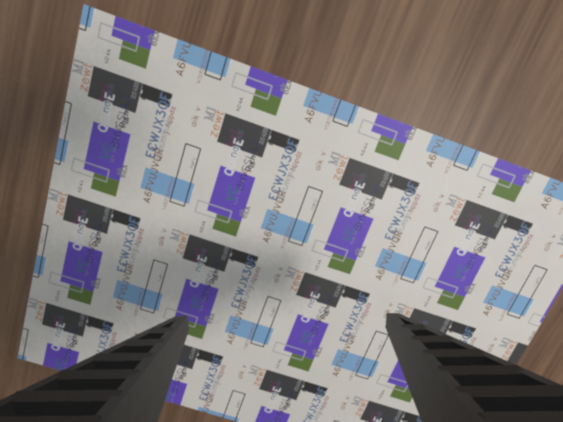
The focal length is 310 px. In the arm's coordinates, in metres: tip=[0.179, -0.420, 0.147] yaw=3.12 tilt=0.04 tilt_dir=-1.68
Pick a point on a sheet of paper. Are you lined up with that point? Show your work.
Sheet of paper: at (274, 234)
Spot straight below the gripper: (285, 258)
Error right in the image ≈ -0.006 m
Error up in the image ≈ 0.015 m
Image right, in the arm's axes = (cos(yaw), sin(yaw)) = (cos(3.12), sin(3.12)) = (-1.000, 0.022)
Image up, in the arm's axes = (-sin(yaw), cos(yaw)) = (-0.022, -1.000)
Move = error right × image right + error up × image up = -0.006 × (-1.000, 0.022) + 0.015 × (-0.022, -1.000) = (0.006, -0.015) m
New position = tip + move = (0.179, -0.420) + (0.006, -0.015) = (0.185, -0.435) m
Length of the move = √(0.006² + (-0.015)²) = 0.016 m
Lined up (within 0.02 m)? 0.016 < 0.02, so yes
